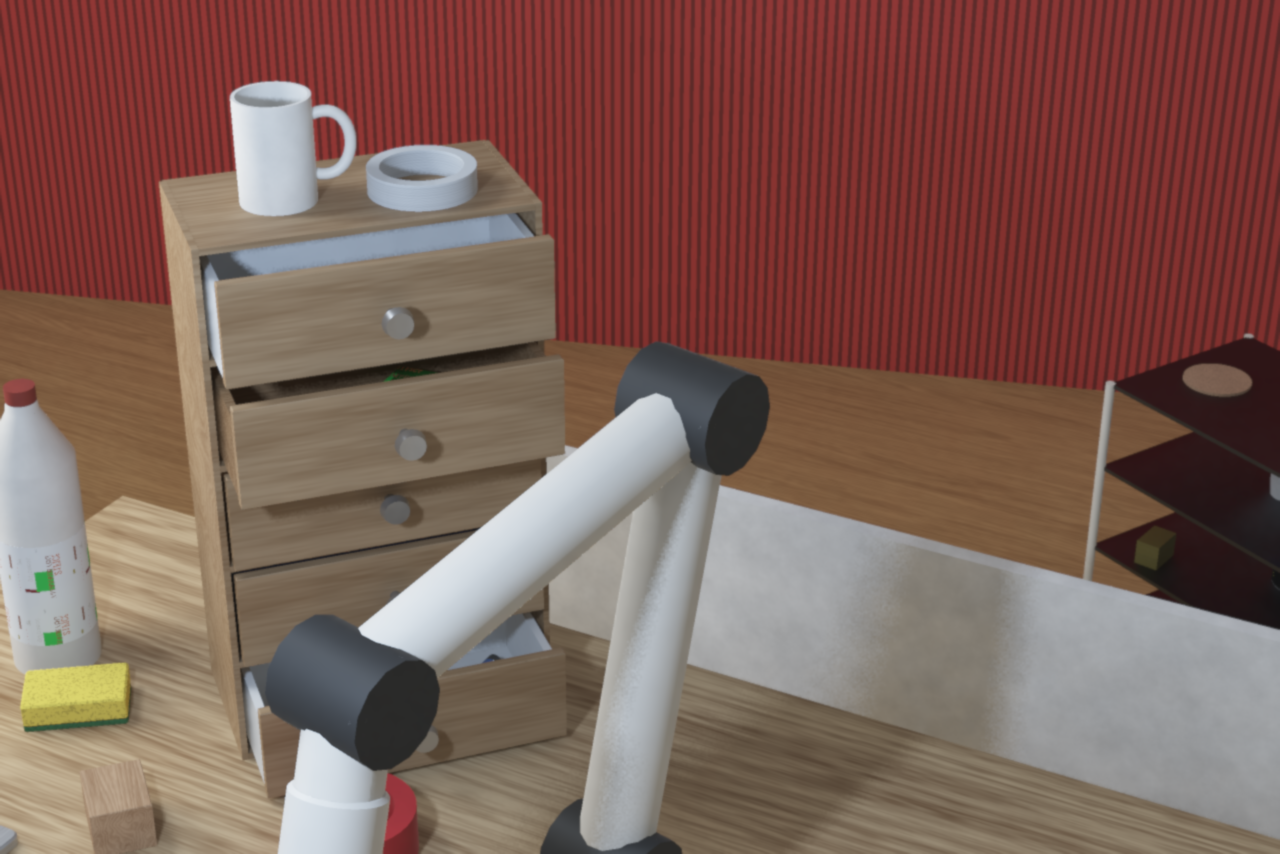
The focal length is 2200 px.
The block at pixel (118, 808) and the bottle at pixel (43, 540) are 0.32 meters apart.
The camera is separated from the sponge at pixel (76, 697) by 2.15 meters.
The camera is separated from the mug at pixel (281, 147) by 1.90 meters.
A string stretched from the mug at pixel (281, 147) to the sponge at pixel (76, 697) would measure 0.61 meters.
